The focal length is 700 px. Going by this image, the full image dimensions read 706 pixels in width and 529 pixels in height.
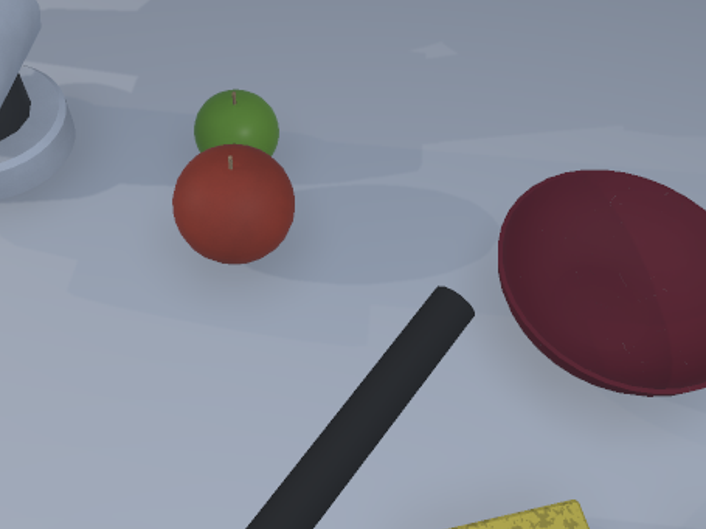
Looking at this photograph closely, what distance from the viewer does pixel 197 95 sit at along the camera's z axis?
1.869 feet

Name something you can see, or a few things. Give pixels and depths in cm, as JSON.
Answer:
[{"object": "bowl", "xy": [627, 284], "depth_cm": 49.9}]

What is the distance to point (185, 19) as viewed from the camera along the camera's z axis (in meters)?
0.62

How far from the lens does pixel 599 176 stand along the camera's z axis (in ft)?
1.61

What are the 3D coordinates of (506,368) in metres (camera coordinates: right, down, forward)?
(0.100, 0.068, 0.460)

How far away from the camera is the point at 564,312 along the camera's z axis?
48.2 cm

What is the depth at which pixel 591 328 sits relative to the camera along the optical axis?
477 millimetres

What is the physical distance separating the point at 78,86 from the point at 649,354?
0.48 meters

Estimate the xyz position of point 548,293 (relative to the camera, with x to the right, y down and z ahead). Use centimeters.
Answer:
(13.5, 2.0, 48.9)

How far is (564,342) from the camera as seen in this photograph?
1.536 feet

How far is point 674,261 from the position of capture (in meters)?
0.50

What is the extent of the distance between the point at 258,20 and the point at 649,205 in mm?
366

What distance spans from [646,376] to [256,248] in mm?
260

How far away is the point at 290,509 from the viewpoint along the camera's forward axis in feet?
0.92

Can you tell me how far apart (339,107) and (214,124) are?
5.02 inches
